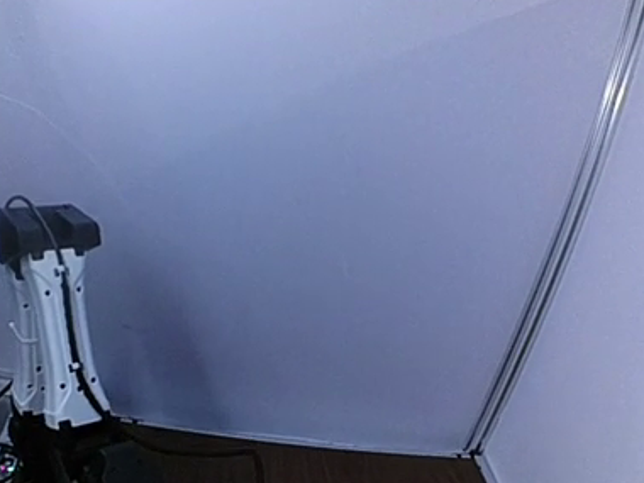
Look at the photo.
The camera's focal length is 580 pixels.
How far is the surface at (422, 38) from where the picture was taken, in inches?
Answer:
about 30.6 in
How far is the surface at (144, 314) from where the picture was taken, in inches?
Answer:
about 34.6 in
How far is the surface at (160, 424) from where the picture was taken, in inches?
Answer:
about 37.7 in
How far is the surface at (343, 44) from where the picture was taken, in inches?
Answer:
about 30.3 in
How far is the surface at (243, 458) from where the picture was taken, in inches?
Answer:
about 34.5 in
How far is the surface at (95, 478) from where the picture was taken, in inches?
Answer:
about 18.5 in
